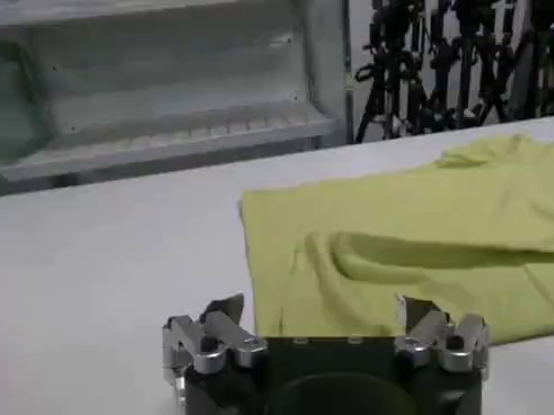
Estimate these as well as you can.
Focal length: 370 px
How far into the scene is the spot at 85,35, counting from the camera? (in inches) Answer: 48.4
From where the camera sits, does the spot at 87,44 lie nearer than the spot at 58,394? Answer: no
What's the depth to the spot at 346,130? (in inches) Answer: 37.9
